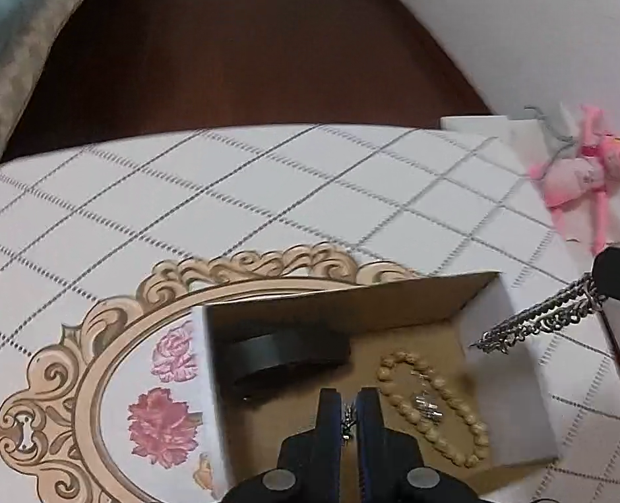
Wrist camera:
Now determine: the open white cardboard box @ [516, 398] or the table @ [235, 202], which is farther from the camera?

the table

